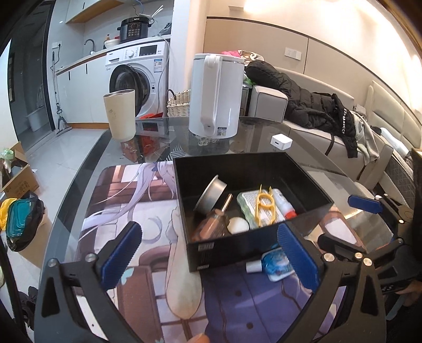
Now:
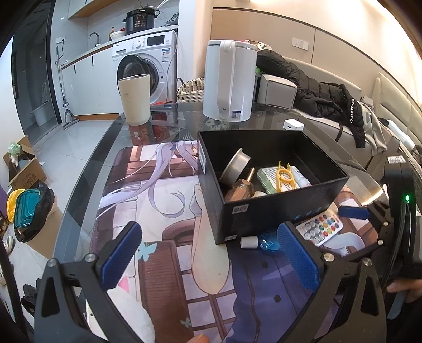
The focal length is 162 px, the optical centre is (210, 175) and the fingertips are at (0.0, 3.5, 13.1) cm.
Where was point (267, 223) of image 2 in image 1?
[241, 254]
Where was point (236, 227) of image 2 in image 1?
[207, 258]
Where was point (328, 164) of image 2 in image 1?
[312, 189]
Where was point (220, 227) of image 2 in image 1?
[190, 259]
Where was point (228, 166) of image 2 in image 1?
[203, 194]
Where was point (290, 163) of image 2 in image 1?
[273, 186]
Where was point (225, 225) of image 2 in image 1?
[194, 258]
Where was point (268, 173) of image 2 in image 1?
[247, 198]
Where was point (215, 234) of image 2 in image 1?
[189, 262]
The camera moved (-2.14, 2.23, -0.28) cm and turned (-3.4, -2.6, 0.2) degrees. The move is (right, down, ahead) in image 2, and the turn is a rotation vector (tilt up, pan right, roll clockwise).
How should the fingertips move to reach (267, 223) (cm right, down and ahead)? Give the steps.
Match in image 1: (241, 254)
Lens distortion: too large to triangulate
Depth by eye ≈ 15.7 cm
Right of the camera ≈ 6.0 cm
Down from the camera ≈ 5.1 cm
Offset = (right, down, depth) - fingertips = (6.0, 5.1, 15.7) - (0.0, 3.5, 13.1) = (6.0, 1.6, 2.6) cm
Would closing now pinch that exact spot? no
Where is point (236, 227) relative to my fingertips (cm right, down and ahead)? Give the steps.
Match in image 1: (207, 258)
Lens distortion: too large to triangulate
Depth by eye ≈ 14.5 cm
Right of the camera ≈ 2.5 cm
Down from the camera ≈ 4.8 cm
Offset = (right, down, depth) - fingertips = (2.5, 4.8, 14.5) - (0.0, 3.5, 13.1) = (2.5, 1.3, 1.4) cm
Would closing now pinch that exact spot? maybe
